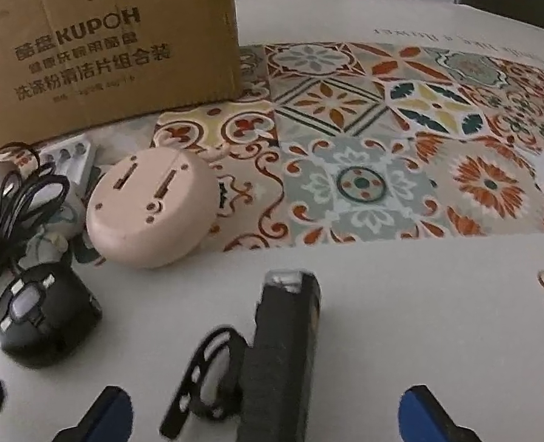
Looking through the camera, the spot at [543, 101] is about 31.3 cm away.
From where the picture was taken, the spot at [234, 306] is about 16.6 cm away.
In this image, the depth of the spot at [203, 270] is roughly 18.1 cm.
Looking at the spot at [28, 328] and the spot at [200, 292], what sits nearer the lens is the spot at [28, 328].
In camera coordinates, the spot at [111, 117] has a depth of 27.8 cm.
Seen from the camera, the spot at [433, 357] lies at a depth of 14.3 cm.
